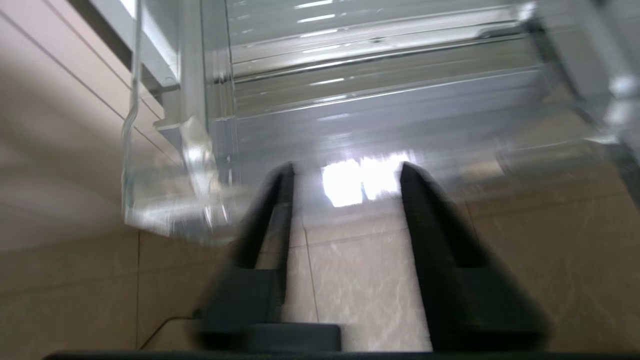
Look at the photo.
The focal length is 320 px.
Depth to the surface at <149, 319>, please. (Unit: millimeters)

1149 millimeters

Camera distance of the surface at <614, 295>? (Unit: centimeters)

109 centimeters

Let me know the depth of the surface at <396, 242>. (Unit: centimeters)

118 centimeters

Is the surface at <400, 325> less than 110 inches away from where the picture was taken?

Yes

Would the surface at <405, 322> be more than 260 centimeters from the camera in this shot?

No

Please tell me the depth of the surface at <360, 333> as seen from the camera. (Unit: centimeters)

109 centimeters

